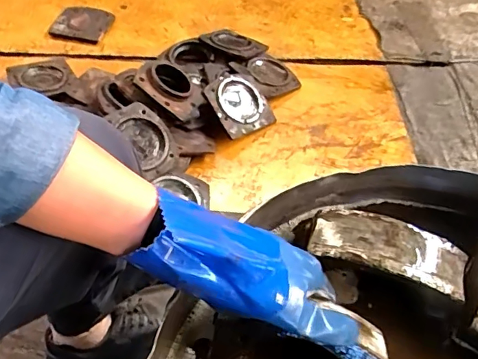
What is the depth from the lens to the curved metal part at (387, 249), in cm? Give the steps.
Edge pixels: (314, 224), (464, 272)
Actual span across the view ≈ 16.4 cm
Span in pixels = sqrt((464 - 314)^2 + (272 - 224)^2) = 157 px
Focal length ≈ 480 px
Distance from the camera = focal length * actual span / span in pixels = 480 * 16.4 / 157 = 50.1 cm
